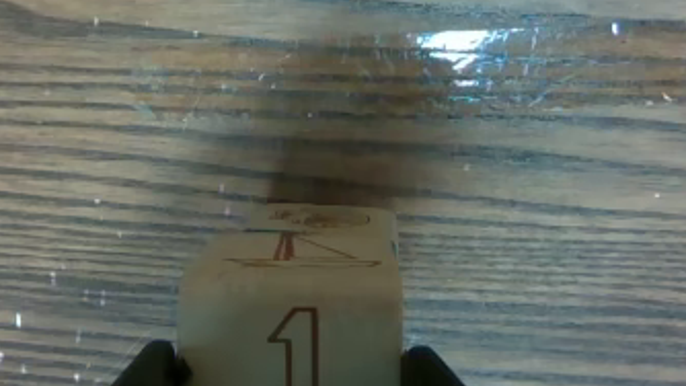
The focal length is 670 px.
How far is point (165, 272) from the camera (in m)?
0.16
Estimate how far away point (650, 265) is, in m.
0.14
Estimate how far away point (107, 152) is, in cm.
15.6
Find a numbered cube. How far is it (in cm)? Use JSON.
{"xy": [290, 290], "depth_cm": 8.8}
